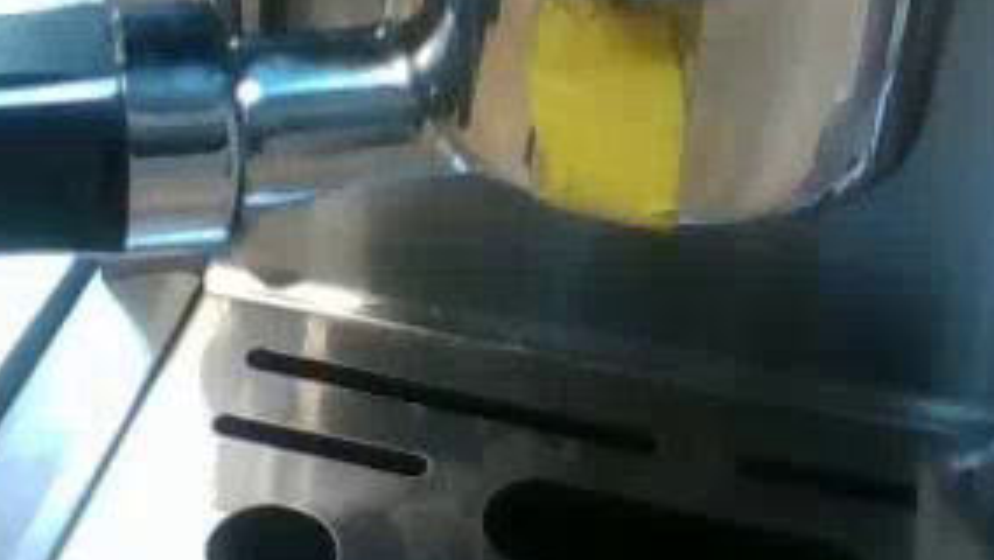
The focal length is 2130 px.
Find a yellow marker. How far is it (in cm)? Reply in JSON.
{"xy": [614, 57], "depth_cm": 20.0}
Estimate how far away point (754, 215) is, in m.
0.211
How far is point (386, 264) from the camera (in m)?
0.347
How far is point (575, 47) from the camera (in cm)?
20.1
